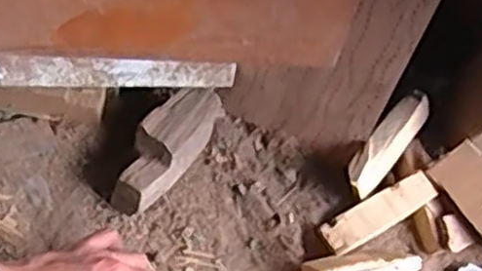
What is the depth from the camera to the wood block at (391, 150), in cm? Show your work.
Edges: (426, 95), (352, 189)
Real span across the line of sight ≈ 12.9 cm
Span in pixels = √((426 - 352)² + (189 - 95)²) = 120 px
Focal length ≈ 720 px
Depth = focal length × real span / span in pixels = 720 × 12.9 / 120 = 77.4 cm
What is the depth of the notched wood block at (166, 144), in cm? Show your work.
Edges: (213, 89), (111, 207)
Real span across the line of sight ≈ 16.8 cm
Span in pixels = √((213 - 111)² + (207 - 89)²) = 156 px
Depth = focal length × real span / span in pixels = 720 × 16.8 / 156 = 77.5 cm
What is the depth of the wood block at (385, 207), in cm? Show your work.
Edges: (327, 244), (432, 182)
Real span across the line of sight ≈ 13.2 cm
Span in pixels = √((432 - 327)² + (244 - 182)²) = 122 px
Depth = focal length × real span / span in pixels = 720 × 13.2 / 122 = 77.9 cm
